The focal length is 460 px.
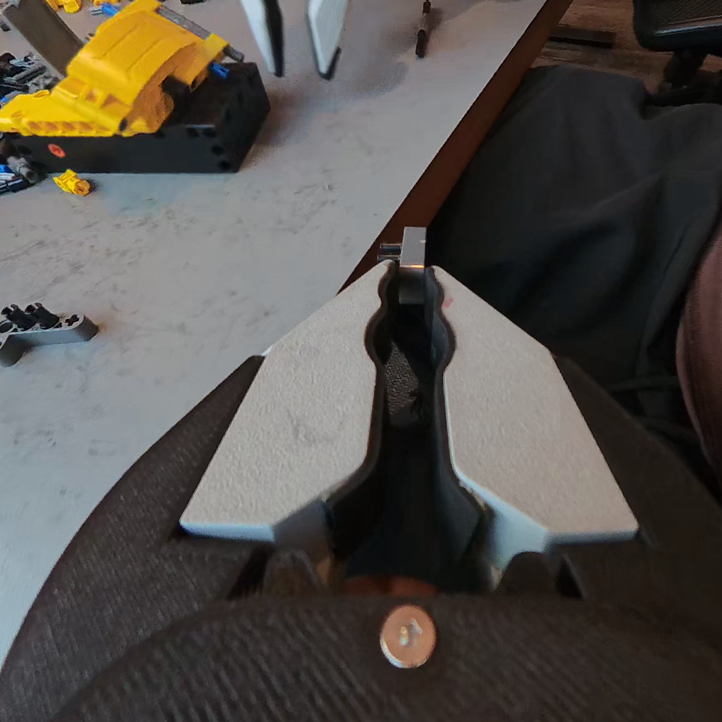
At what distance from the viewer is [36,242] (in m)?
0.21

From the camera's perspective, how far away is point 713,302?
17.8cm

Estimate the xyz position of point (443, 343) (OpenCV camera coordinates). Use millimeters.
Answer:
(19, -5, 101)

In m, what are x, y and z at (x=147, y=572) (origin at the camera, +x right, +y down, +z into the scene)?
(-0.026, 0.026, 0.066)

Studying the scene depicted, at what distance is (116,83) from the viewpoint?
0.18 metres

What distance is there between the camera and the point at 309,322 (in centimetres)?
10.7

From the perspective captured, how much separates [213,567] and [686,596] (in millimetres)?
59

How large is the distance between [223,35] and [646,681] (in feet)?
1.24

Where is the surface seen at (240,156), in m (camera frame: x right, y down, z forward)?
(-0.054, -0.099, 0.217)

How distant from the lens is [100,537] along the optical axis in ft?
0.23

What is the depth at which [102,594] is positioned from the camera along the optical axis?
6.5 cm

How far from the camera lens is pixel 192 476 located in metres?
0.08

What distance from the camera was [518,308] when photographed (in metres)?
0.23

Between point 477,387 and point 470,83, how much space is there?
210mm

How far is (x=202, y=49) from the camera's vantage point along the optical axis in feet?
0.66
